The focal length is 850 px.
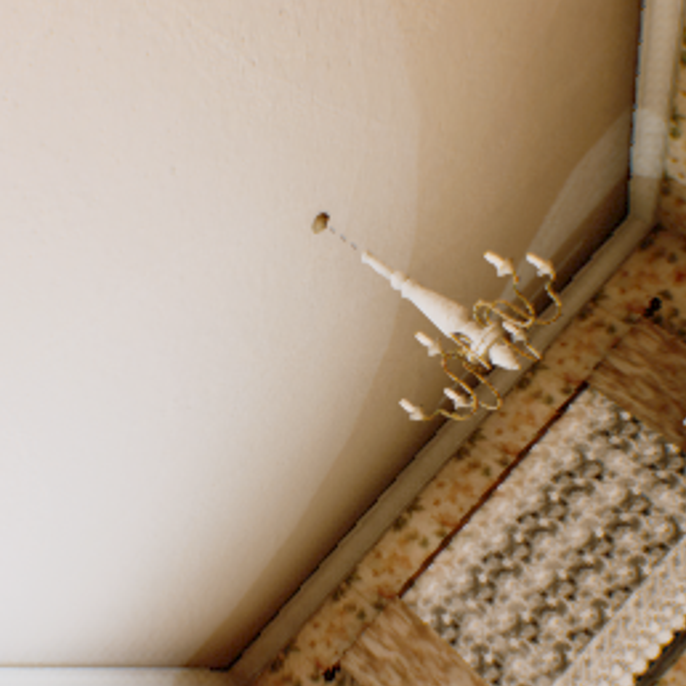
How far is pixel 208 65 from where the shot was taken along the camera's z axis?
305 cm

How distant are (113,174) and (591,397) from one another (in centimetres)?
528

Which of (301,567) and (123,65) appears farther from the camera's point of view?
(301,567)

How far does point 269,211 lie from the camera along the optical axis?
150 inches

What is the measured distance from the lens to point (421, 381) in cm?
643

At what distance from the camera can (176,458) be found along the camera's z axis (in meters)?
4.44

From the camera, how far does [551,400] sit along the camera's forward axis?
736cm

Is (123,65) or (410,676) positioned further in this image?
(410,676)

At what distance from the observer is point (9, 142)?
2615mm

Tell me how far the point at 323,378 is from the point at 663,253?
3.87m

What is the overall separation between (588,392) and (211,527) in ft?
11.9

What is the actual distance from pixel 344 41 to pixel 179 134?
838mm

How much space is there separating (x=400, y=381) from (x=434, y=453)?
4.90 feet

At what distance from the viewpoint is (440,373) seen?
21.7 feet

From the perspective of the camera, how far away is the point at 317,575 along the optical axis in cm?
722

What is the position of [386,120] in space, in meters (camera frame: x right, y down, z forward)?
(0.19, -1.01, 4.07)

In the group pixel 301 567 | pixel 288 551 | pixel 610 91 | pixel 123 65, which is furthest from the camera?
pixel 301 567

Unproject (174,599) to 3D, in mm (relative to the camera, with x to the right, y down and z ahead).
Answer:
(-1129, 1722, 5476)

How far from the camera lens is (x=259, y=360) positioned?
448cm

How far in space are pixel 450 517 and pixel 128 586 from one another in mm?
3191

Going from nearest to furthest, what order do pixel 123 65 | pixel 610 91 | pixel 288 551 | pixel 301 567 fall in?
pixel 123 65, pixel 610 91, pixel 288 551, pixel 301 567

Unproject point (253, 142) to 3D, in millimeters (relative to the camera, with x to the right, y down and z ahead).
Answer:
(-363, -781, 3458)

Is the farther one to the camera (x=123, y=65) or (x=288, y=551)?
(x=288, y=551)
